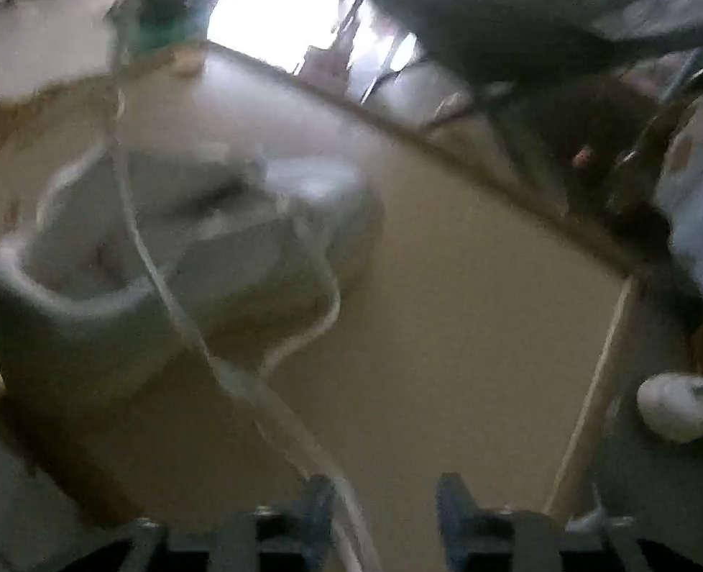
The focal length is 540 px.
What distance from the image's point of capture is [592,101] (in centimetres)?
140.7

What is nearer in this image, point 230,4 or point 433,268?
point 433,268

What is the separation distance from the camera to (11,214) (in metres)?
0.32

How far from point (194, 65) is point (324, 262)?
1.018 ft

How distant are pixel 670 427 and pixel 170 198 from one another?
1.975ft

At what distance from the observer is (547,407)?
30.4 centimetres

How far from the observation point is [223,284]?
0.24 meters

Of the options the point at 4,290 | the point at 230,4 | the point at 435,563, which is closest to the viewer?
the point at 4,290

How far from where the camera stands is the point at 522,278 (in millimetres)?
375

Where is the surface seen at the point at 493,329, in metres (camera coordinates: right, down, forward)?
(0.091, 0.027, 0.336)

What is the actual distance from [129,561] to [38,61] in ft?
5.70

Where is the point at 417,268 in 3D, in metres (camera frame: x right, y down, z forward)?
(0.044, -0.012, 0.357)

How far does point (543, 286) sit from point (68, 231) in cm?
31.1

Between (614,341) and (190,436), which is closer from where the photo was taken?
(190,436)

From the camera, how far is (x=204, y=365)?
273 millimetres

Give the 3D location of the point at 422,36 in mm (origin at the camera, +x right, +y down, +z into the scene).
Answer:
(121, -465, 910)

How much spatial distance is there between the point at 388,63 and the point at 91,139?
1.42 m

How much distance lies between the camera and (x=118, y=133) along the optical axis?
39.1cm

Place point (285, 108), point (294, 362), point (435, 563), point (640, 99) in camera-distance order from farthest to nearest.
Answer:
point (640, 99)
point (285, 108)
point (294, 362)
point (435, 563)

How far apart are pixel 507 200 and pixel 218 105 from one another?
26.1cm

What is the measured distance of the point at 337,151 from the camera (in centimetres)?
42.7

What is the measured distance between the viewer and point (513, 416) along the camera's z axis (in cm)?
29.4

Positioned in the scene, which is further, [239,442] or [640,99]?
[640,99]
